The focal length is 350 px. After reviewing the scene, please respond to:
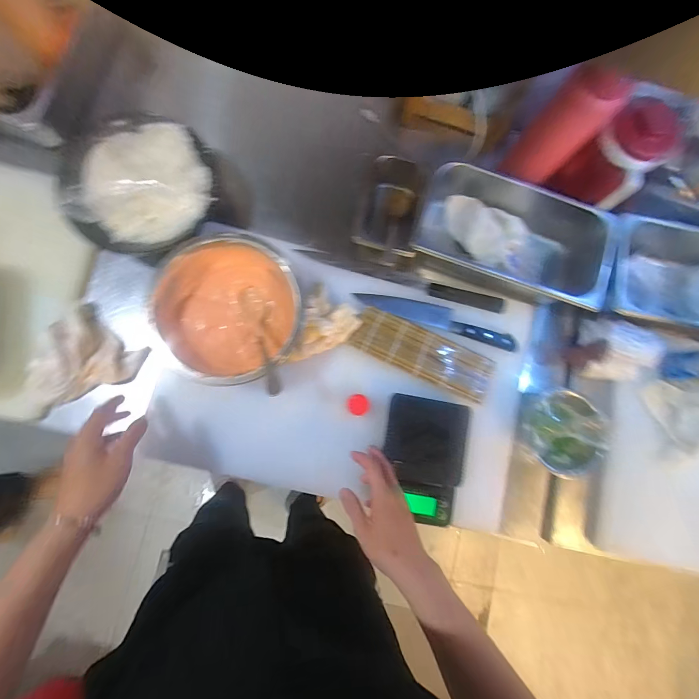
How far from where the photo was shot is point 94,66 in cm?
67.9

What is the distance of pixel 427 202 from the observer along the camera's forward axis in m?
0.621

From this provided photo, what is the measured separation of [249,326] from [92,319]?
0.950 feet

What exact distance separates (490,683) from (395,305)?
527 mm

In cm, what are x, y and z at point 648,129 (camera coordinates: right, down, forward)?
(46.0, -33.9, 54.1)

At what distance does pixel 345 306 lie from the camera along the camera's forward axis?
2.029 feet

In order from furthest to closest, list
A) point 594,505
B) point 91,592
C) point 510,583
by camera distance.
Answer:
point 510,583 → point 91,592 → point 594,505

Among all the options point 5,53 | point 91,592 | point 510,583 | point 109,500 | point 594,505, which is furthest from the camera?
point 510,583

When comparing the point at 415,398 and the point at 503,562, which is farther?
the point at 503,562

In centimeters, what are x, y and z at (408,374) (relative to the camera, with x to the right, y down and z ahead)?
(10.3, 4.3, 61.0)

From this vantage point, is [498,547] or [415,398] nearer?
[415,398]

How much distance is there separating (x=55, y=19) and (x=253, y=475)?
80.0 centimetres

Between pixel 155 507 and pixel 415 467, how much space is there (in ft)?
4.422

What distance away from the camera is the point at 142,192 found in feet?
1.848

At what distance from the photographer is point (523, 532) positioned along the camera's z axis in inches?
24.78

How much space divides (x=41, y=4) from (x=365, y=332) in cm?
71.2

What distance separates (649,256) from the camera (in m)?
0.750

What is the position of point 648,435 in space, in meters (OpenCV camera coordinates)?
(0.589, 0.169, 0.692)

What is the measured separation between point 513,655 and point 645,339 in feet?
5.896

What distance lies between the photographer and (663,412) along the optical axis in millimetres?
661

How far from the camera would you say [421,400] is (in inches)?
23.70

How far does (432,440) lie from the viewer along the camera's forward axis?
600mm

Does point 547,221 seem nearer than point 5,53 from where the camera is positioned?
No
